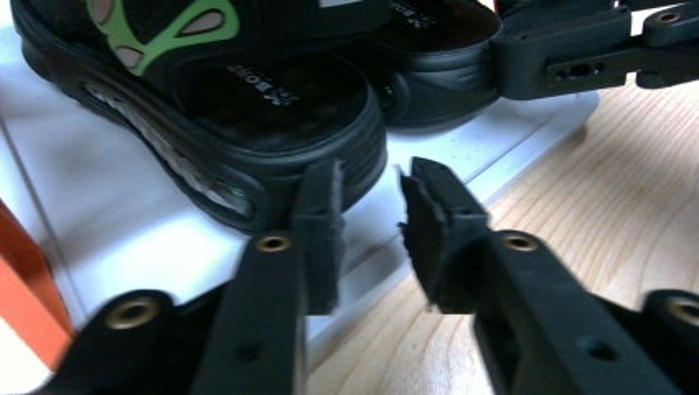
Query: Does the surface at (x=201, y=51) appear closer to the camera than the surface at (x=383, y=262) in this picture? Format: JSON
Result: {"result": true}
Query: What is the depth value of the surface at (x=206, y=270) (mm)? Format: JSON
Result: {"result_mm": 108}
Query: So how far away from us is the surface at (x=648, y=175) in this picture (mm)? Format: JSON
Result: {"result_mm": 168}
